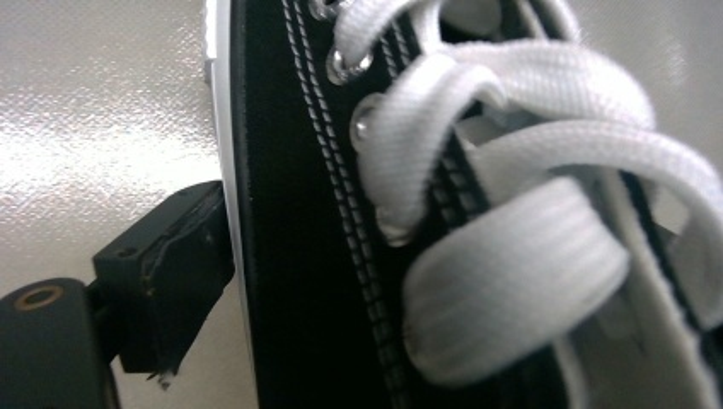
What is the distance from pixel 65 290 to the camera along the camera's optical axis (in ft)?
0.232

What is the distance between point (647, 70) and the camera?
36.3 centimetres

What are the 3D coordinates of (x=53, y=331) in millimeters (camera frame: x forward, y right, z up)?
(62, -52, -21)

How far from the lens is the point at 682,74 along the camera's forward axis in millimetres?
372

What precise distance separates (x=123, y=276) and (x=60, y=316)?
0.037ft

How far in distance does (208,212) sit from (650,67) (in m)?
0.445

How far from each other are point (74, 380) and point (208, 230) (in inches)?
1.61

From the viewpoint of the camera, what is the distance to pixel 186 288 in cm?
8.3

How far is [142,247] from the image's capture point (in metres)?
0.074

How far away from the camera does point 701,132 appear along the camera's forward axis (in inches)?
14.70

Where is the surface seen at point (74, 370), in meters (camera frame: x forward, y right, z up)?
(0.055, -0.043, -0.025)

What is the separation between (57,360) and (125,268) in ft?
0.061

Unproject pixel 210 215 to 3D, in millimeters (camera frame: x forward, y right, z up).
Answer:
(90, -37, -3)

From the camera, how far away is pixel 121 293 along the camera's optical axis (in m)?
0.073

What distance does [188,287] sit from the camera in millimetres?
84

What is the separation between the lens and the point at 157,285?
74 millimetres
